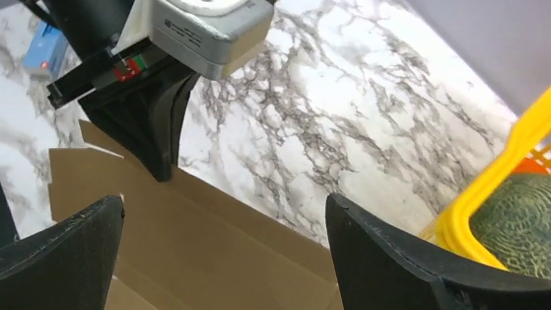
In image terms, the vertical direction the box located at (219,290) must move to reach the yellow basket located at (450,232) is up.
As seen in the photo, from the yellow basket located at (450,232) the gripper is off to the left.
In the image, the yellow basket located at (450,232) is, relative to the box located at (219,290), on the right.
